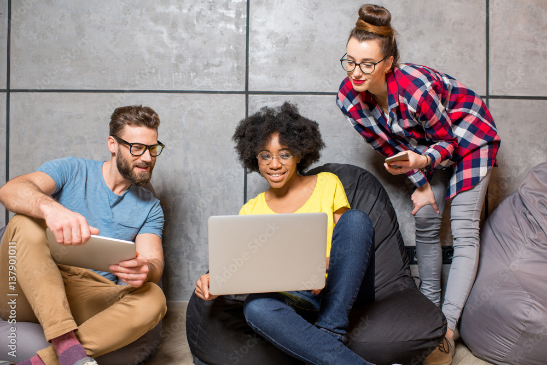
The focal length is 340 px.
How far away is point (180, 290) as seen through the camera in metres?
2.16

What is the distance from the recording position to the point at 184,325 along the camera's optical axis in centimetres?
188

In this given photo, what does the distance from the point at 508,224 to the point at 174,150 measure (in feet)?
6.27

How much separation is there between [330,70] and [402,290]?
1.33m

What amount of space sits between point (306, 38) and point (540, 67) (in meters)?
1.48

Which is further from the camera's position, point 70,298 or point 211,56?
point 211,56

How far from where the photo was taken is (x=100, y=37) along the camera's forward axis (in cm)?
208

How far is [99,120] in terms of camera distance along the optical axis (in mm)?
2104

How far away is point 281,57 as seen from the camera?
2102 mm

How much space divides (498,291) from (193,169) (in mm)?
1711

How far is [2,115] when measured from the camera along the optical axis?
210cm

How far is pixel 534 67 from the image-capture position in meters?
2.15

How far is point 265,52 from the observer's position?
82.6 inches

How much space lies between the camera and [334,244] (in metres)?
1.29

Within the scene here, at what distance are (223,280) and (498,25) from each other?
2262 millimetres

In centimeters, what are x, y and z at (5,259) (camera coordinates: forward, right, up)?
(122, -95, -27)

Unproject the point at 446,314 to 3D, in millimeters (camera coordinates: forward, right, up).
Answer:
(1585, 801, -612)

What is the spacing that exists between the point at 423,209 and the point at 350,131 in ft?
2.24

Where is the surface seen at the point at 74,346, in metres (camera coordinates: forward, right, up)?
(1.13, -0.66, -0.54)

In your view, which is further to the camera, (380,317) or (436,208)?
(436,208)

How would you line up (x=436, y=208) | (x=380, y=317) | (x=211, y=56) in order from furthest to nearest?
(x=211, y=56) → (x=436, y=208) → (x=380, y=317)

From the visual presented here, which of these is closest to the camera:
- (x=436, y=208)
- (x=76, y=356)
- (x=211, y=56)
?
(x=76, y=356)

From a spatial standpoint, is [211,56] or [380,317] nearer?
[380,317]
